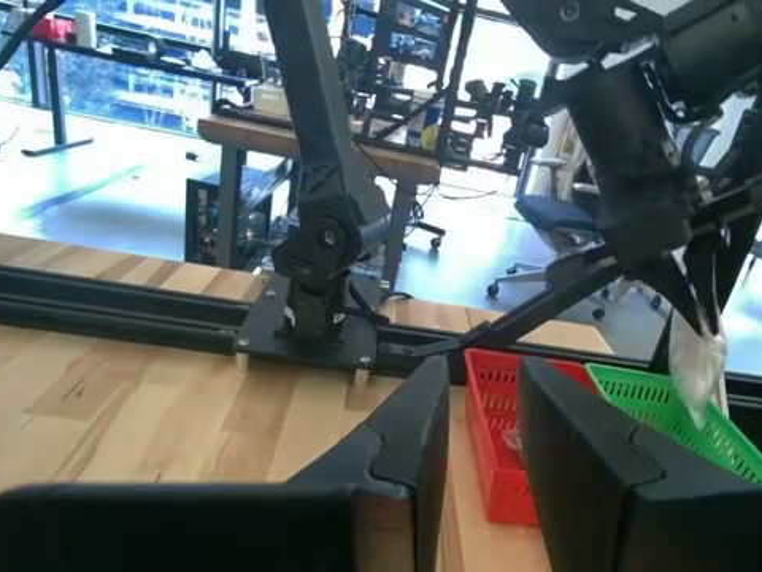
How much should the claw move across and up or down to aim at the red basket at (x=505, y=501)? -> Right 3.1 cm and down 19.4 cm
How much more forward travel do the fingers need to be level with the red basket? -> 17.8 cm
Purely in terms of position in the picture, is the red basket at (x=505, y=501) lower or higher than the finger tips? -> Lower
